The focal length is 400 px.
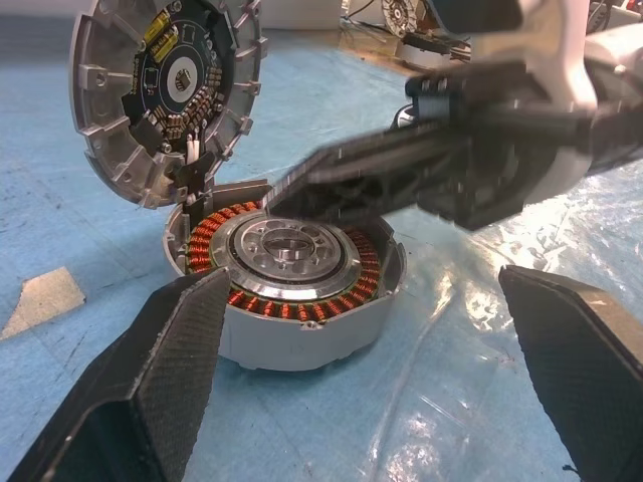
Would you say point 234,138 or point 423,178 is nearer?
point 423,178

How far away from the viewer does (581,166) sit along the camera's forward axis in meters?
0.147

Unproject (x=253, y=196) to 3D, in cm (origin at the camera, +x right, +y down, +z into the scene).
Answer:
(-3.2, -2.1, 18.4)

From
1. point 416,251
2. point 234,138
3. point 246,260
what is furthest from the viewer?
point 416,251

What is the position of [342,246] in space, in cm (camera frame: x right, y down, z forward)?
(0.8, 0.2, 16.6)

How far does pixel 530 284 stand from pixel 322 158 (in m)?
0.078

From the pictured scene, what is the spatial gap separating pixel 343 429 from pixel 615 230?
28.9cm

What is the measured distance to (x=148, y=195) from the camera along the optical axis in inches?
5.29

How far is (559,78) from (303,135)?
0.797ft

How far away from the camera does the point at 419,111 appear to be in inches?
6.08

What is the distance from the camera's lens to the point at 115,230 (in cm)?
20.2

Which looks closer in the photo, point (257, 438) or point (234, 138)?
point (257, 438)

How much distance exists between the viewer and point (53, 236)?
0.628ft

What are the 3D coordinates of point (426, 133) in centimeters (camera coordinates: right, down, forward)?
(3.7, -3.9, 13.9)

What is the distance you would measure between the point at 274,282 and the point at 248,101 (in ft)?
0.264

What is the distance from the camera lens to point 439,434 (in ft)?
0.466

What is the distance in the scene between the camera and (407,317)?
18.9cm

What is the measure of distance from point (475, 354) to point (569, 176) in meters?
0.084

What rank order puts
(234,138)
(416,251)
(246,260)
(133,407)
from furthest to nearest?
1. (416,251)
2. (234,138)
3. (246,260)
4. (133,407)

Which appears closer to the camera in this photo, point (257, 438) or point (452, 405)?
point (257, 438)

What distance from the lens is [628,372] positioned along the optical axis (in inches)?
2.37

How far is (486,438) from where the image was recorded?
14.4cm

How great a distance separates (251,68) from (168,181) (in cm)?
5.8
